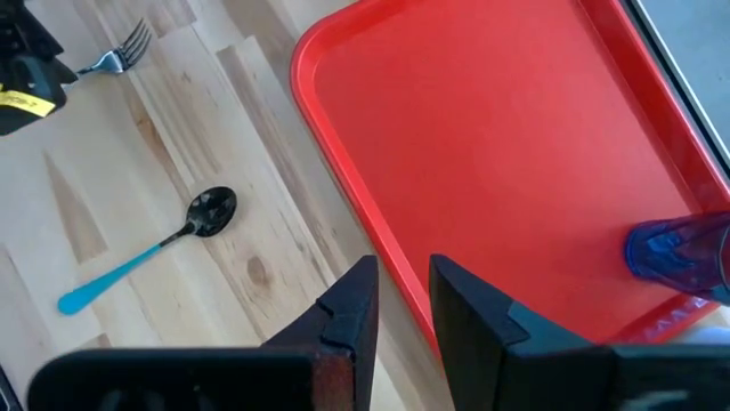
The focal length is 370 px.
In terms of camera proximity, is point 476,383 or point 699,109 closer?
point 476,383

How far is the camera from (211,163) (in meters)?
0.376

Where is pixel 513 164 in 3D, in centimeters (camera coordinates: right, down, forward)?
(15.3, -4.5, 39.6)

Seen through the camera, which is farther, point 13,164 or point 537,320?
point 13,164

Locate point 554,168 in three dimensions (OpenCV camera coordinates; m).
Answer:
(0.199, -0.042, 0.398)

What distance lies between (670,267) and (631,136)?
0.496ft

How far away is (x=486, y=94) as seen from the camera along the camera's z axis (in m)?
0.399

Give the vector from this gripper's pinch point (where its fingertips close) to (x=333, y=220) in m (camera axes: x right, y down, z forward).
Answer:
(-0.049, -0.004, 0.271)

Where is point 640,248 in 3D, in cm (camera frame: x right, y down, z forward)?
(27.7, 4.2, 37.6)

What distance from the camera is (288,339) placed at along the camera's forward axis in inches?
2.34

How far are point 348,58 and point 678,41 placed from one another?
1.114m

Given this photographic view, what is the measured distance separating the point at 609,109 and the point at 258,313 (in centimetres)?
43.6

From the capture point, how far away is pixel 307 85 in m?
0.378

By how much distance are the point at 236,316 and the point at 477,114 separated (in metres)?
0.325

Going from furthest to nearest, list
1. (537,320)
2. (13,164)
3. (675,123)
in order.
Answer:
(675,123) → (13,164) → (537,320)

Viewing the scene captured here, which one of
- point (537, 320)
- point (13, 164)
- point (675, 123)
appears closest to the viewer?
point (537, 320)

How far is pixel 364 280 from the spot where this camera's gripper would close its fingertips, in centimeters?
2.7

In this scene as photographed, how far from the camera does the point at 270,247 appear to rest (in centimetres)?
37.4

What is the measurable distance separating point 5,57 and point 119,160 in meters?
0.135

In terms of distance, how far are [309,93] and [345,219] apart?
13.5cm

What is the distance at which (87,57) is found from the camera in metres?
0.376

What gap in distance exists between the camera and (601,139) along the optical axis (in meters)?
0.404

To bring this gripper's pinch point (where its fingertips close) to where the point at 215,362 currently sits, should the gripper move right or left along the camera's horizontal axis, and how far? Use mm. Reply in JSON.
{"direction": "left", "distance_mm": 25}

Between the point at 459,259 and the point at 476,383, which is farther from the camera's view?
the point at 459,259

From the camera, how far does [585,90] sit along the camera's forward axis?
16.02 inches

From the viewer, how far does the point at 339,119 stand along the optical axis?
1.267 feet

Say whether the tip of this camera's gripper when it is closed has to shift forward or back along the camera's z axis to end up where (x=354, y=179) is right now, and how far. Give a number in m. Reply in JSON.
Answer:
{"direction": "forward", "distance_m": 0.266}
